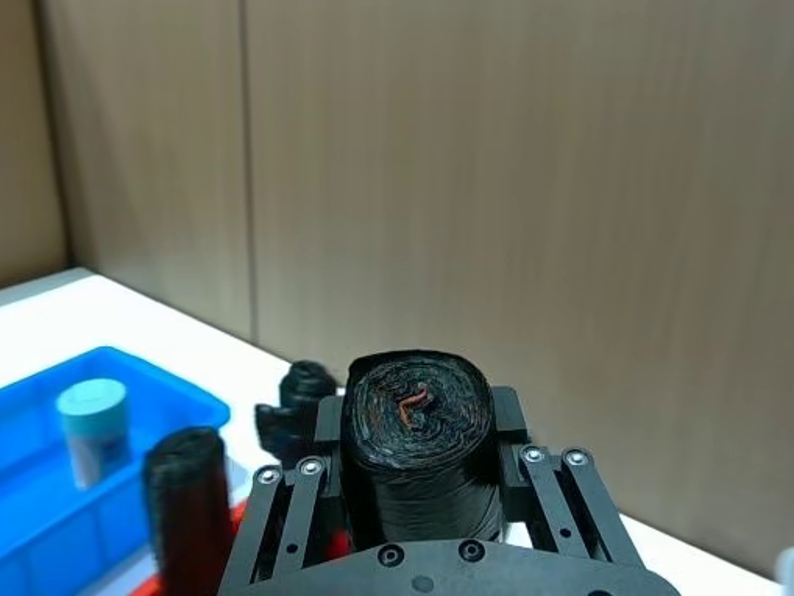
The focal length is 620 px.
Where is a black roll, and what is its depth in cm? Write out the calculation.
Position in the image: (418, 407)
Endpoints: (344, 452), (492, 441)
Apparent size = √((492 − 344)² + (452 − 441)²) = 148 px
Actual size ≈ 3.3 cm
Depth = focal length × actual size ÷ apparent size = 620 × 3.3 ÷ 148 = 13.8 cm
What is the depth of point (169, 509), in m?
0.296
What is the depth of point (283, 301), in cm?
69.2
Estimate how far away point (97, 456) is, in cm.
47.2
